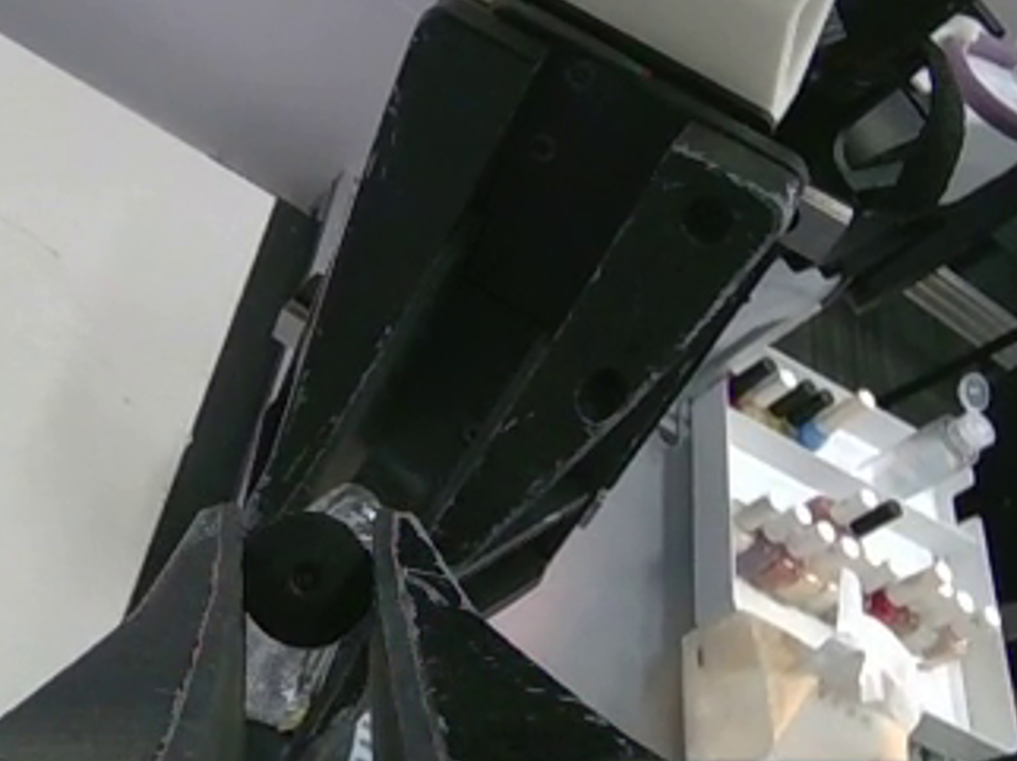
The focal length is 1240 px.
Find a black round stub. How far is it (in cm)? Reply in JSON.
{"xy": [307, 576], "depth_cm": 13.6}
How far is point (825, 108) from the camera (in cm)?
27.5
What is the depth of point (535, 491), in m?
0.212
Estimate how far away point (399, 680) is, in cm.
9.3
